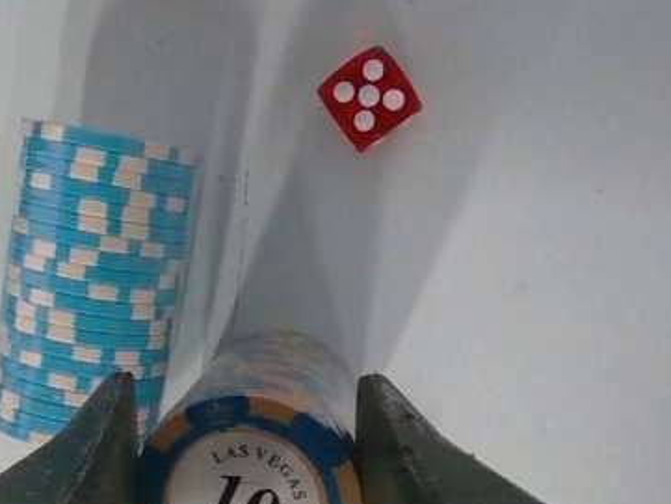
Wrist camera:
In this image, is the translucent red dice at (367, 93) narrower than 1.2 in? yes
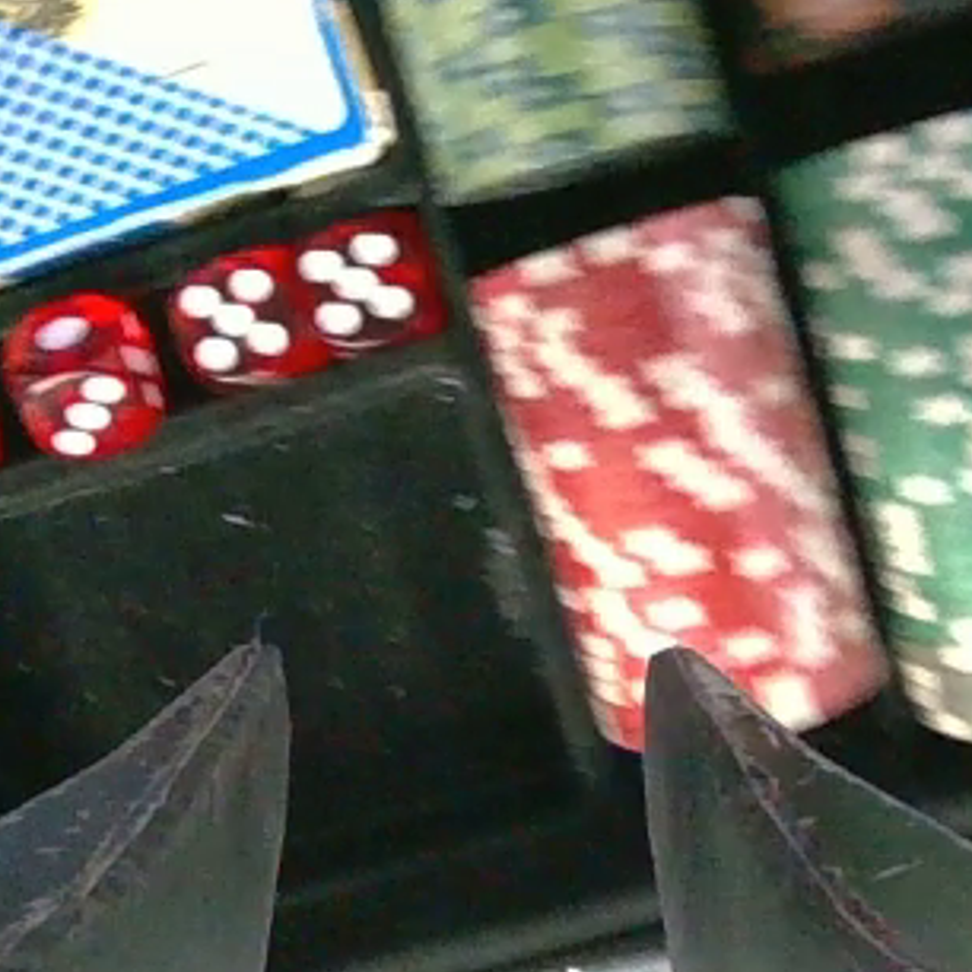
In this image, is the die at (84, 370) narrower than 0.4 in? no
